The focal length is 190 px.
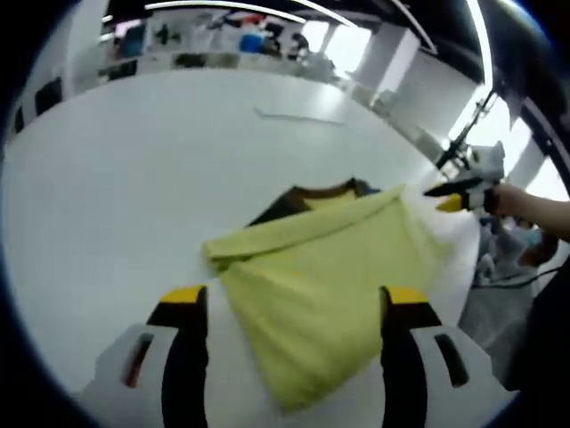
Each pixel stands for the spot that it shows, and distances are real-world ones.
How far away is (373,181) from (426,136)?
86.93 inches

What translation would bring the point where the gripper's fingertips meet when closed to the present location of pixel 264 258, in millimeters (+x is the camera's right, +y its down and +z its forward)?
(-23, -5, 51)

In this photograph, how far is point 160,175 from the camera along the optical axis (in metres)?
0.206

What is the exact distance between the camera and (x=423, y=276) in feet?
0.746

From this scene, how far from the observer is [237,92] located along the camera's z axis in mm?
473

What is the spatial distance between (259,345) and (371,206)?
24.5cm

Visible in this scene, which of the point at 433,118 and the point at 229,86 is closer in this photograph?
the point at 229,86

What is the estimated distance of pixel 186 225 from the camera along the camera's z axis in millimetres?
178

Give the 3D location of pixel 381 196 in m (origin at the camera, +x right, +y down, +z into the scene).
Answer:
(0.156, -0.023, 0.305)

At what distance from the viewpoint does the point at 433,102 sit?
2.925 metres

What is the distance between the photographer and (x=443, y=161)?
0.802m

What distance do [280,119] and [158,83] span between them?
486 mm

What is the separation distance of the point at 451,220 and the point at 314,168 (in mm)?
431

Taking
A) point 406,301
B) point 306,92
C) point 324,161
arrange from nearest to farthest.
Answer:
point 406,301, point 324,161, point 306,92

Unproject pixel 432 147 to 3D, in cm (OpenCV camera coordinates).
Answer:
(169.5, -75.1, 174.4)

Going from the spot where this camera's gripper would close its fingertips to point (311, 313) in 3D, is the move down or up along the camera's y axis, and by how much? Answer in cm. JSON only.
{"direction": "down", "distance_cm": 4.3}

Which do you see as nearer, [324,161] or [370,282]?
[370,282]

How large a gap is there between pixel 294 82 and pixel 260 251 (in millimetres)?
889

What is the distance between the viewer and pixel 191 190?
20.8 centimetres

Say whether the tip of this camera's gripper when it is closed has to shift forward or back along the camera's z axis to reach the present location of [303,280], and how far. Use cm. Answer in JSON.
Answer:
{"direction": "forward", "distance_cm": 4.9}

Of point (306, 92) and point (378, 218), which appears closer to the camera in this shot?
point (378, 218)

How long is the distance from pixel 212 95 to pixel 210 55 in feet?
12.154

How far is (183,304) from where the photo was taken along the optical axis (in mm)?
77

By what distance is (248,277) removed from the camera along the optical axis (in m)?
0.156

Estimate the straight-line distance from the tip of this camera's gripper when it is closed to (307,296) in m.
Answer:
0.051

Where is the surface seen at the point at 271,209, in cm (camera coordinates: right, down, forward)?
(-2.4, 0.0, 21.4)

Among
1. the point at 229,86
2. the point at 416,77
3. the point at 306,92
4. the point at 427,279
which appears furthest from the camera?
the point at 416,77
